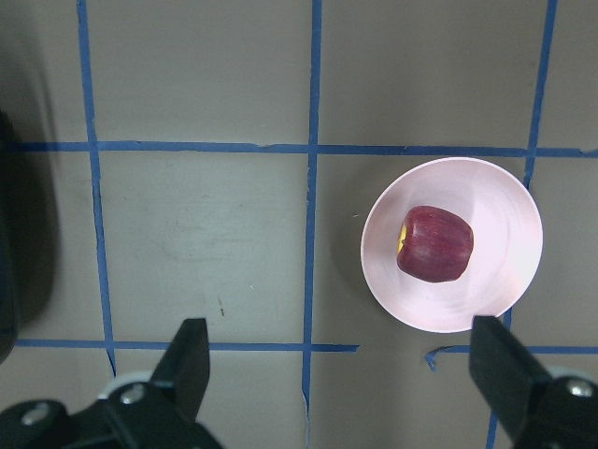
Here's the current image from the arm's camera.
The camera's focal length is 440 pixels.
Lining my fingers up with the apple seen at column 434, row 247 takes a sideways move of 0.11 metres to the right.
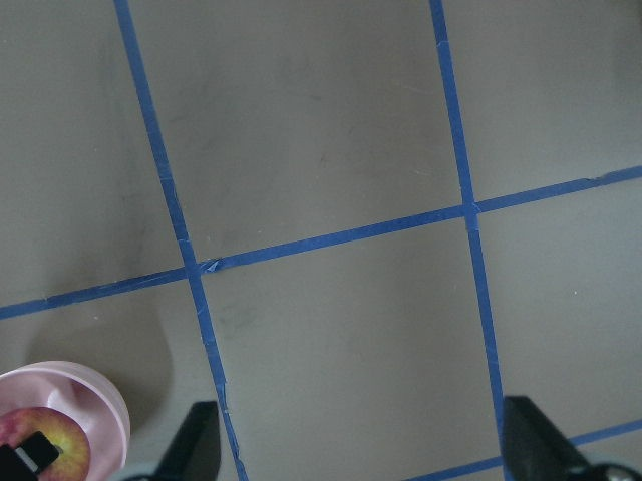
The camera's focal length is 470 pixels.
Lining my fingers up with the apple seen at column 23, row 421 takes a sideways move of 0.23 metres to the left.
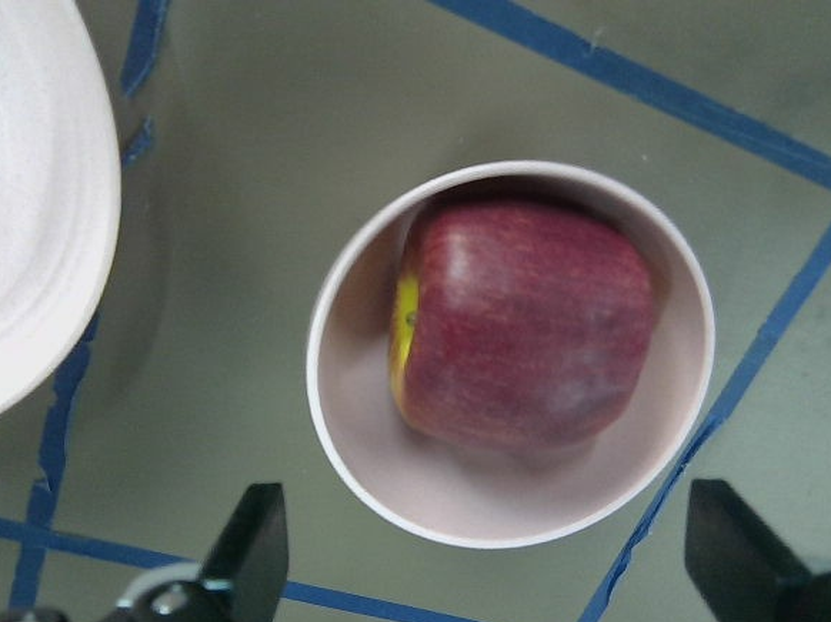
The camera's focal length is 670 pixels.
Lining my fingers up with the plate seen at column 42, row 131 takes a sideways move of 0.13 metres to the left.
